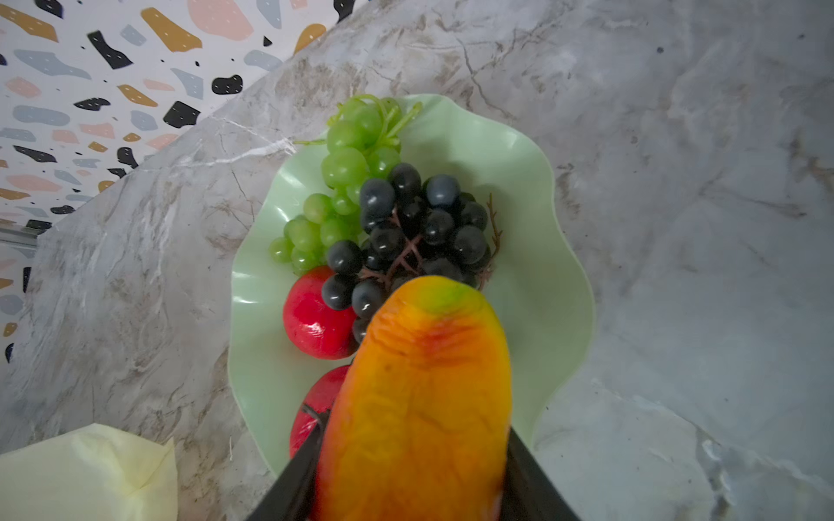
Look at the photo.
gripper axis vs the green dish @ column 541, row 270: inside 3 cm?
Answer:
no
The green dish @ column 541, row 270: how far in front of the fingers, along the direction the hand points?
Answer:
The green dish @ column 541, row 270 is 6.0 cm ahead.
